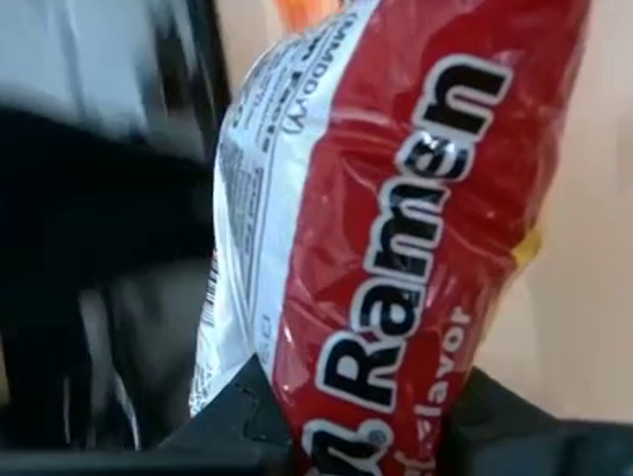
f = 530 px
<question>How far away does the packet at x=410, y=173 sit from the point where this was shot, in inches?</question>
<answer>Roughly 2.5 inches.</answer>
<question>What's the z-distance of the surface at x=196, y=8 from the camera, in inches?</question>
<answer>Roughly 16.2 inches.</answer>
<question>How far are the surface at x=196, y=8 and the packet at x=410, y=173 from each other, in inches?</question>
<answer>Roughly 15.8 inches.</answer>
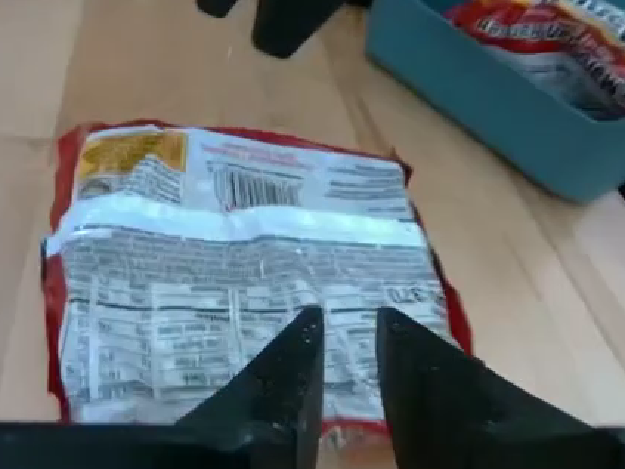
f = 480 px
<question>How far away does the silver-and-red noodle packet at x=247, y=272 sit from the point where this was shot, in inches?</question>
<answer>Roughly 5.4 inches.</answer>
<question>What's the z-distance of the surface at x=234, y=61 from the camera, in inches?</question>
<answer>Roughly 10.6 inches.</answer>
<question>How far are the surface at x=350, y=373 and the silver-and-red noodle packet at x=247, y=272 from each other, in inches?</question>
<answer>Roughly 1.6 inches.</answer>
